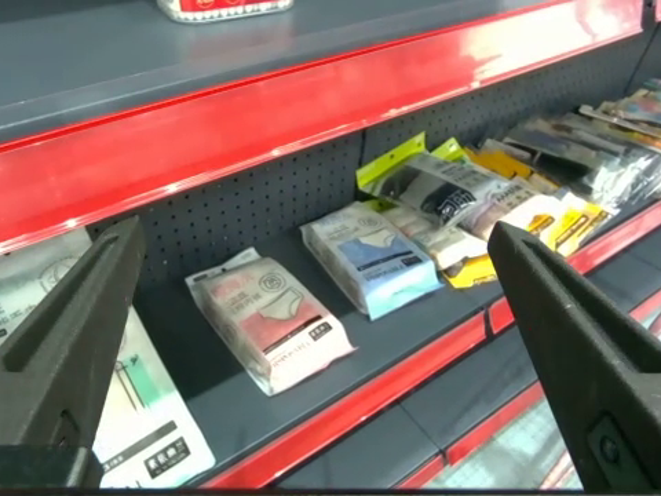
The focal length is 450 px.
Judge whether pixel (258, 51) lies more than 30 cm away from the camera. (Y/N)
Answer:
N.
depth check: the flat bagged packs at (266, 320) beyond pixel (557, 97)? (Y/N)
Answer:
N.
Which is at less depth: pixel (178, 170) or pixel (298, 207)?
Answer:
pixel (178, 170)
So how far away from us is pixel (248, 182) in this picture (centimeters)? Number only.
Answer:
67
